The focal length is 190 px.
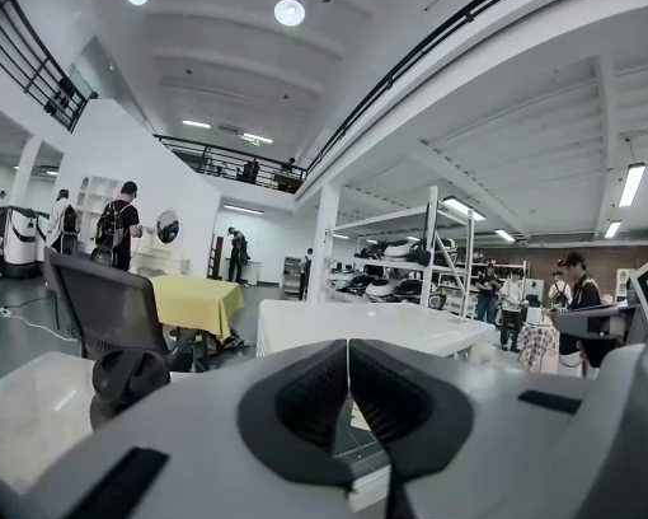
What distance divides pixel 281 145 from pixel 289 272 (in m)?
5.078

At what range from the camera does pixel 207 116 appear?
5.429 metres

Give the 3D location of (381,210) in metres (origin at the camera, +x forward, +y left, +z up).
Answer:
(4.608, -1.451, 1.240)

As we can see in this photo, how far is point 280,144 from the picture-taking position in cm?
679.1

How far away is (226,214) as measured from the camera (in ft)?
16.690

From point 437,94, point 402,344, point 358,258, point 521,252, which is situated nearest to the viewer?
point 402,344

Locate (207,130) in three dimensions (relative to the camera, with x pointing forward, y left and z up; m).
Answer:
(5.802, 4.434, 4.661)

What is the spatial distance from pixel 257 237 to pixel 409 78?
5.065 m

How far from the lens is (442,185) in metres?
2.687

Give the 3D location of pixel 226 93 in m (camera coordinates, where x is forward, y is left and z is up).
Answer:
(4.471, 3.137, 4.982)

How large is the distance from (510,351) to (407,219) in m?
3.621

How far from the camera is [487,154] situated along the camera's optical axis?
5.335 feet

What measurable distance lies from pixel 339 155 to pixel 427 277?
2226 mm

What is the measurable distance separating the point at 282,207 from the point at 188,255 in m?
2.594

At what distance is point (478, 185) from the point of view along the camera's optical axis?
7.689 ft

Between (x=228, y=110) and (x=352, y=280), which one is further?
(x=228, y=110)

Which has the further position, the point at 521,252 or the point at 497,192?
the point at 521,252

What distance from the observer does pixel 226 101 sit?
4796 mm

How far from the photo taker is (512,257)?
3.932 m

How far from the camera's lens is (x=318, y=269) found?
2.956 metres

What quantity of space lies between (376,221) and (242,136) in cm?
715.8

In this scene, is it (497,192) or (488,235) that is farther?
(488,235)

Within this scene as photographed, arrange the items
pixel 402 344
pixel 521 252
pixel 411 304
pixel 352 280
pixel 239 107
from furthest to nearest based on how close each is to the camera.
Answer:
pixel 239 107
pixel 521 252
pixel 352 280
pixel 411 304
pixel 402 344
